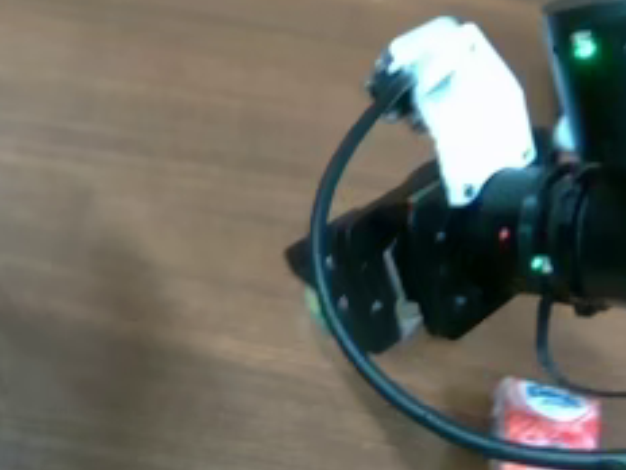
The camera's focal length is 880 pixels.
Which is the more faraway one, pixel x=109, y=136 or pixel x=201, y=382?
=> pixel x=109, y=136
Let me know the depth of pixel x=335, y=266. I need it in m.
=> 0.408
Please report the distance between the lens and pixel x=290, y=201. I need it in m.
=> 0.600
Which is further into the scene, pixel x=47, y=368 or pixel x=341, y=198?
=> pixel x=341, y=198
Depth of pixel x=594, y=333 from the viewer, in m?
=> 0.595
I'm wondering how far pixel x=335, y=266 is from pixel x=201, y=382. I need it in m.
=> 0.146
